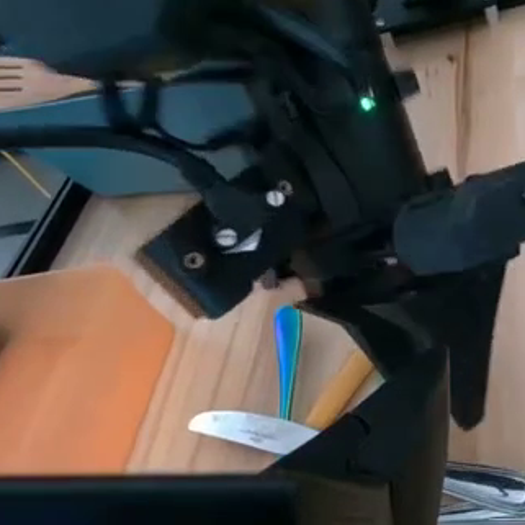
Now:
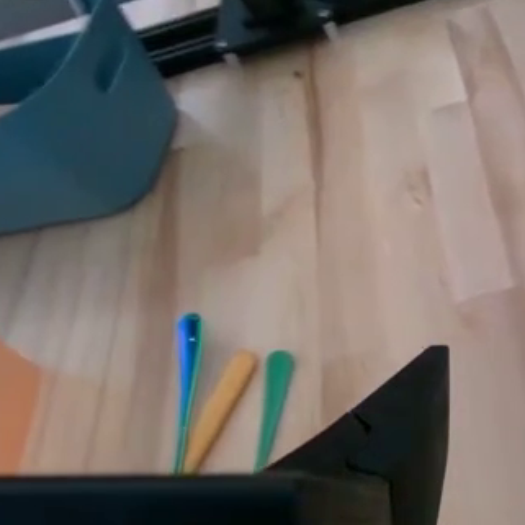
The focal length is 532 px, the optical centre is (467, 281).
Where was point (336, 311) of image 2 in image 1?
hidden
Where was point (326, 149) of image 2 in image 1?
[473, 139]
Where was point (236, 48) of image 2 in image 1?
[393, 28]
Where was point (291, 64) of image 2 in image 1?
[446, 48]
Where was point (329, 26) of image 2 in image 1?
[490, 11]
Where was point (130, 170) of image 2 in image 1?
hidden
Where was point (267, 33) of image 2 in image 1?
[425, 14]
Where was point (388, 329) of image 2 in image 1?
[522, 347]
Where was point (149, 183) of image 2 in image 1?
hidden
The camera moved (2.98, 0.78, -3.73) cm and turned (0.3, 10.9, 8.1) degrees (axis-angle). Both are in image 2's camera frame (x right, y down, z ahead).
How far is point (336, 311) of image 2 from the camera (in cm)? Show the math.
Match in image 1: hidden, so can't triangulate
Estimated depth ≈ 36.3 cm
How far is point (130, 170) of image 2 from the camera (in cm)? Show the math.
Match in image 1: hidden, so can't triangulate
Estimated depth ≈ 43.7 cm
